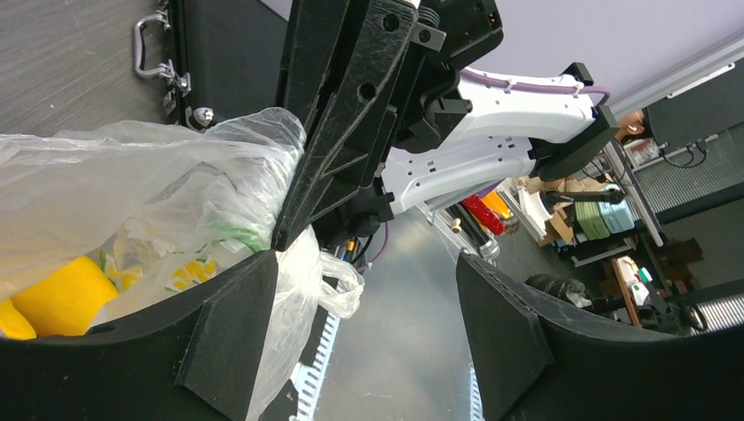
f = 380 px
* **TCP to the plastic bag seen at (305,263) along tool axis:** 0.6 in
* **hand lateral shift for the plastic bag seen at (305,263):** Left: 1.1 in
